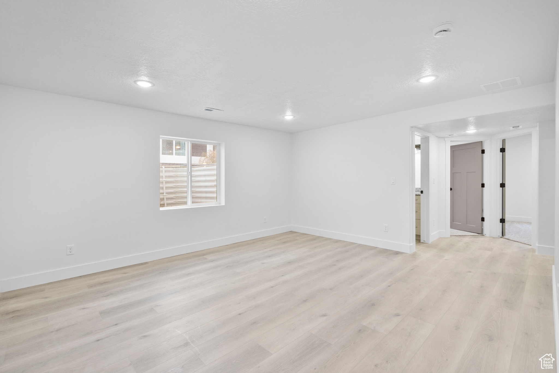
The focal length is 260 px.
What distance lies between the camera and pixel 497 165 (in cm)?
536

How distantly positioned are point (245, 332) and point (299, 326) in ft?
1.52

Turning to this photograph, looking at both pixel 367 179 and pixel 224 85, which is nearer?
pixel 224 85

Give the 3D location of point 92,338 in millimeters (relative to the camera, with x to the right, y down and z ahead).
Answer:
(-1520, 1229, 2102)

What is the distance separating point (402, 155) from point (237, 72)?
3.11 m

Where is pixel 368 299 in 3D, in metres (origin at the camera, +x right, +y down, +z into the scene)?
(0.94, 1.19, 2.72)

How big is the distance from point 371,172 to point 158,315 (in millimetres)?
4007

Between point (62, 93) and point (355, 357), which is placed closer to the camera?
point (355, 357)

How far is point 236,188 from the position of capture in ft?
17.3

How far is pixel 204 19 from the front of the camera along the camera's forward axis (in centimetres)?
181

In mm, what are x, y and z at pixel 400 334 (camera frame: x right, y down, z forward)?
(981, 1202, 2109)

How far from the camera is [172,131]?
4.36 metres

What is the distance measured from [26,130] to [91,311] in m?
2.34

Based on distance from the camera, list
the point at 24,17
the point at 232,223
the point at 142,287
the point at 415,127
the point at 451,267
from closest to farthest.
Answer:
the point at 24,17
the point at 142,287
the point at 451,267
the point at 415,127
the point at 232,223

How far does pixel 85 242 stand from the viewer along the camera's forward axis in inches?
139

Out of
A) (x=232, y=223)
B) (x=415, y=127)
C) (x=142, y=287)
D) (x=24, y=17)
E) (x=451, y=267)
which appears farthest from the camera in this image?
(x=232, y=223)

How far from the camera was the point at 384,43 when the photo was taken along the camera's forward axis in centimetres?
215

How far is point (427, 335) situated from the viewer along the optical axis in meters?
2.08

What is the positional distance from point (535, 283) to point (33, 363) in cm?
493

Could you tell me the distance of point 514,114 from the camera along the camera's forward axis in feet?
11.6

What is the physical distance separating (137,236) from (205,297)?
6.16 ft

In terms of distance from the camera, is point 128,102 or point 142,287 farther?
point 128,102

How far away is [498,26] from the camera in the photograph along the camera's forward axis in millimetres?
1904
